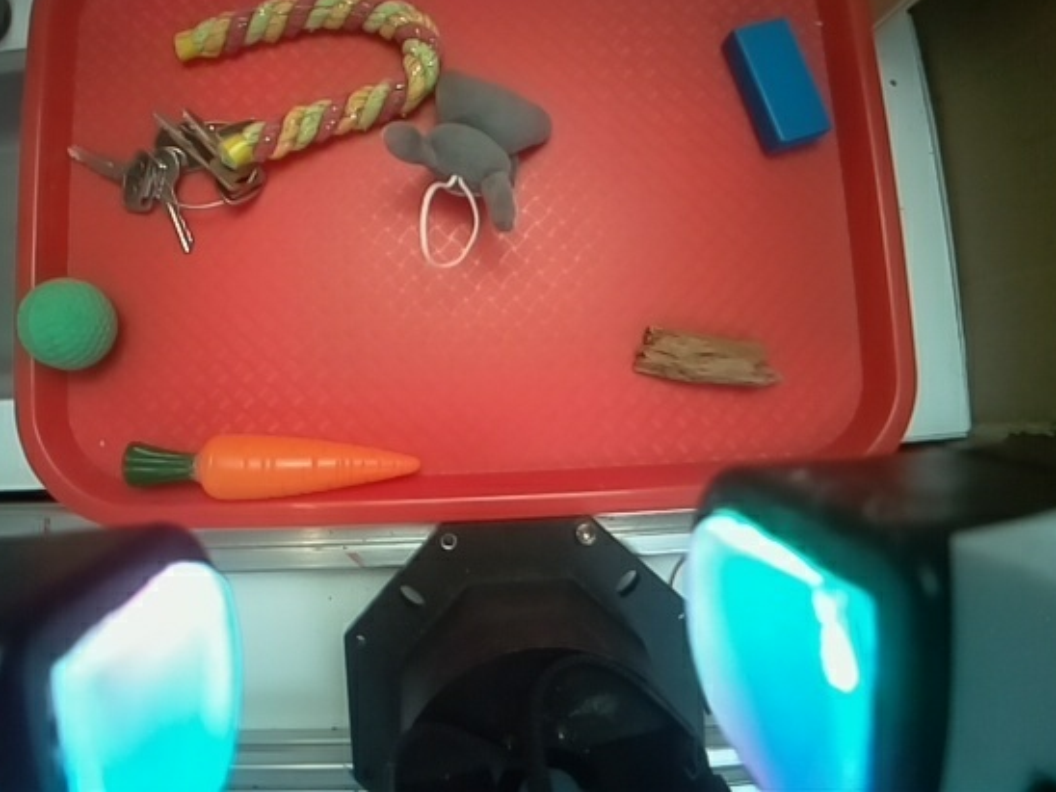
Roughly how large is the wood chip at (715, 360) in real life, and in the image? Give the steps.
True size ~ 6.0 cm
Endpoints: (640, 350), (771, 369)
Size in pixels = sqrt((771 - 640)**2 + (369 - 350)**2) = 132 px
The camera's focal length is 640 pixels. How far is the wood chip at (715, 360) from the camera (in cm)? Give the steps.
Depth = focal length * true size / size in pixels = 640 * 6.0 / 132 = 29.1 cm
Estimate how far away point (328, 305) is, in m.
0.294
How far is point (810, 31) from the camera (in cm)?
30.9
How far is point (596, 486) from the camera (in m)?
0.279
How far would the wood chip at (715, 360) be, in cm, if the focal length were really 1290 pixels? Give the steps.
Depth = focal length * true size / size in pixels = 1290 * 6.0 / 132 = 58.6 cm
